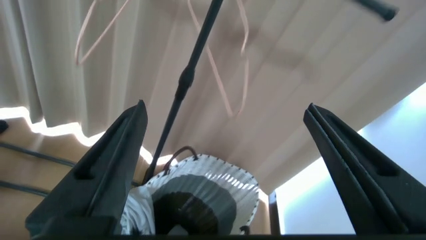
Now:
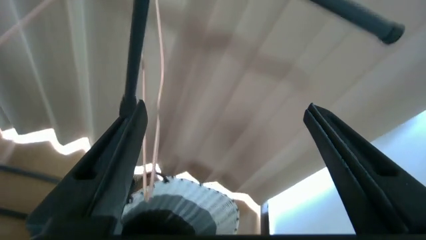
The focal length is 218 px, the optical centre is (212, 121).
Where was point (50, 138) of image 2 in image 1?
[75, 131]
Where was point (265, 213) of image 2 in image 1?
[273, 204]
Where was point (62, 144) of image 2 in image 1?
[87, 136]
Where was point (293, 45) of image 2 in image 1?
[305, 39]
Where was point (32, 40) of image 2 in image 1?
[82, 35]
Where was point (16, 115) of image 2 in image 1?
[48, 107]
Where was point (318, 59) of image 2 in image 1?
[324, 51]
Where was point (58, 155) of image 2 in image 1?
[81, 146]
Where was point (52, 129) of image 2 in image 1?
[77, 123]
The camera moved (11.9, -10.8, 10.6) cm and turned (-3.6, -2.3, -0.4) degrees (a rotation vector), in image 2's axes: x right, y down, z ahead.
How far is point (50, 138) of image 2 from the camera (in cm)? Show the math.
Match in image 1: (75, 131)
Lens distortion: small
With the camera's turn undone = (75, 131) rotated by (3.6, 2.3, 0.4) degrees = (87, 116)
Disparity in x = 87 - 50 = 37 px
Pixels from centre = 87 - 212 = -125 px
Depth = (focal length * move right - pixels from centre * move ahead) / disparity = (218 * 11.9 - (-125) * 10.6) / 37 = (2594.2 - (-1325)) / 37 = 3919.2 / 37 = 105.9 cm
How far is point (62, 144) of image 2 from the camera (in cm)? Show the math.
Match in image 1: (87, 136)
Lens distortion: small
With the camera's turn undone = (87, 136) rotated by (3.6, 2.3, 0.4) degrees = (99, 121)
Disparity in x = 99 - 62 = 37 px
Pixels from centre = 99 - 212 = -113 px
Depth = (focal length * move right - pixels from centre * move ahead) / disparity = (218 * 11.9 - (-113) * 10.6) / 37 = (2594.2 - (-1197.8)) / 37 = 3792 / 37 = 102.5 cm
